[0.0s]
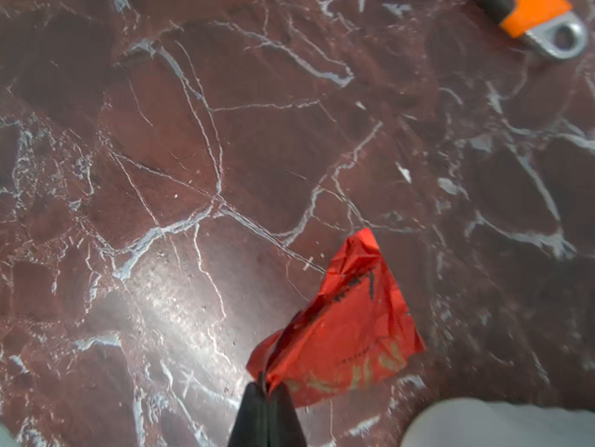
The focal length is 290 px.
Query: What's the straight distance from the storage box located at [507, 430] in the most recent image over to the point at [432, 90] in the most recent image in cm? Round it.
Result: My estimate is 17 cm.
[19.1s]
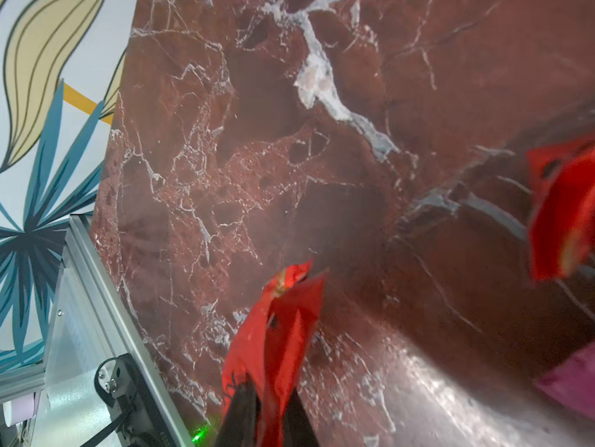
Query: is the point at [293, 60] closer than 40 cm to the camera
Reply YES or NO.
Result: YES
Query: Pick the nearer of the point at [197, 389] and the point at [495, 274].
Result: Pretty sure it's the point at [495, 274].
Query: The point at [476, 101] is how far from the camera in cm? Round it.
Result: Roughly 11 cm from the viewpoint.
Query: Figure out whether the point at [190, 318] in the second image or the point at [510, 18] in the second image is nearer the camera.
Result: I'd say the point at [510, 18] in the second image.
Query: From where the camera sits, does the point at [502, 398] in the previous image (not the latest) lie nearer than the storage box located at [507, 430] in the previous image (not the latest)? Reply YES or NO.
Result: NO
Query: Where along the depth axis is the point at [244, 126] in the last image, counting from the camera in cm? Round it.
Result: Around 18 cm.
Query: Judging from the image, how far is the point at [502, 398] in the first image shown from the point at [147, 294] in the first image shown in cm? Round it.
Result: I'd say 23 cm.
